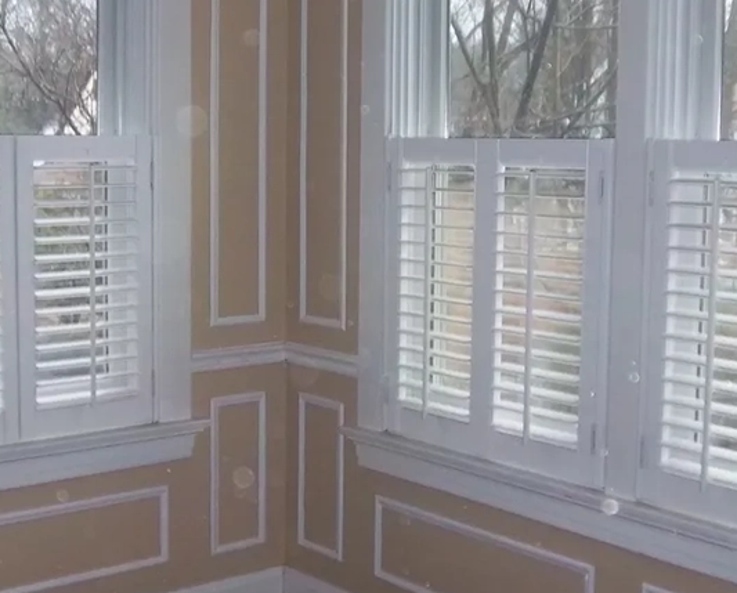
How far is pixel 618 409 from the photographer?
10.4ft

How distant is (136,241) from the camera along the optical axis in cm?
377

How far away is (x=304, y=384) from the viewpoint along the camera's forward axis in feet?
13.5

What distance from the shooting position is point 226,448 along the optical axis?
13.4 feet

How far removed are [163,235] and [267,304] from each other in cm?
44

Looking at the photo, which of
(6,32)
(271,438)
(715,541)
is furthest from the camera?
(271,438)

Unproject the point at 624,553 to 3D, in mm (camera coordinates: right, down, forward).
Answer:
(602, 606, 3183)

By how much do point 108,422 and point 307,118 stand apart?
3.55 feet

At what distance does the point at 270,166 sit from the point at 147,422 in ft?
2.83

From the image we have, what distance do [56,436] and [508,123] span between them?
4.95ft

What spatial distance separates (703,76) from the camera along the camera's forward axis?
9.96 feet

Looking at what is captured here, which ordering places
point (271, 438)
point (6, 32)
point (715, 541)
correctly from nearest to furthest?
point (715, 541)
point (6, 32)
point (271, 438)

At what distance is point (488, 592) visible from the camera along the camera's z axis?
3.55 metres

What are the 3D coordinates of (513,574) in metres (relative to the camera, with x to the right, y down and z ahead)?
(0.37, 0.72, 3.48)

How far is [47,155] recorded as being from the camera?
356 cm

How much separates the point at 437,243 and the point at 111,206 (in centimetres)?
93

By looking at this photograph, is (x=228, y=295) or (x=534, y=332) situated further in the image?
(x=228, y=295)

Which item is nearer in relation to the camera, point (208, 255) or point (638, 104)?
point (638, 104)

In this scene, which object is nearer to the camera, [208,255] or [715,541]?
[715,541]

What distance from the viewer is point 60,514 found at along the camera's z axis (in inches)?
146

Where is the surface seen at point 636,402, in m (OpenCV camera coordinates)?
(0.62, 0.25, 3.11)

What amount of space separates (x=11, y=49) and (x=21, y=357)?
841 mm

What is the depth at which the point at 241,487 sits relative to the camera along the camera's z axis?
13.5 ft
